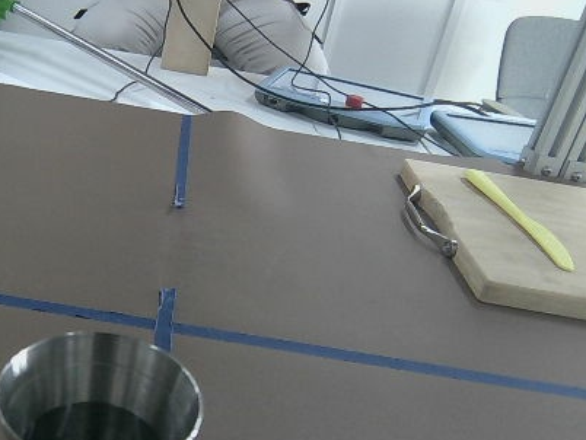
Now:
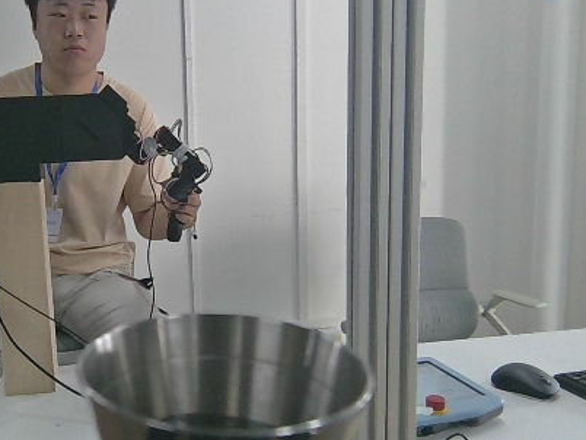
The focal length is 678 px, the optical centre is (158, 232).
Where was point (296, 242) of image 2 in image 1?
[443, 26]
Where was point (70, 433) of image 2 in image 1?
[226, 104]
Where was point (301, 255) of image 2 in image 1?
[442, 41]
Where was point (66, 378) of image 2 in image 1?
[216, 68]
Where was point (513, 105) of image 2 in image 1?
out of view
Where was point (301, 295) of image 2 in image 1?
[428, 83]
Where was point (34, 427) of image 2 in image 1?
[191, 93]
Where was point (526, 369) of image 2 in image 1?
out of view
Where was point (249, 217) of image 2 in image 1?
out of view
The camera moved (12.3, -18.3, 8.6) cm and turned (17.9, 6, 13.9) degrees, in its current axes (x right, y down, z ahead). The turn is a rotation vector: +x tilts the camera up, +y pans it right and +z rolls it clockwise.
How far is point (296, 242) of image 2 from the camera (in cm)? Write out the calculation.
Match in image 1: (443, 26)
Lens distortion: small
With the camera's turn undone = (443, 26) rotated by (-17.9, -6, -13.9) degrees = (322, 197)
Parallax in y = 197 - 242 = -45 px
Pixels from centre = 197 - 232 = -35 px
Depth = (focal length * move down - pixels from centre * move ahead) / parallax = (678 * (-18.3) - (-35) * 8.6) / (-45) = (-12407.4 - (-301)) / (-45) = -12106.4 / (-45) = 269.0 cm
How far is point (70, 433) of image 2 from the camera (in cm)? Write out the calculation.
Match in image 1: (226, 104)
Lens distortion: small
With the camera's turn undone = (226, 104) rotated by (-17.9, -6, -13.9) degrees = (148, 312)
Parallax in y = 312 - 433 = -121 px
Pixels from centre = 312 - 232 = 80 px
Depth = (focal length * move down - pixels from centre * move ahead) / parallax = (678 * (-18.3) - 80 * 8.6) / (-121) = (-12407.4 - 688) / (-121) = -13095.4 / (-121) = 108.2 cm
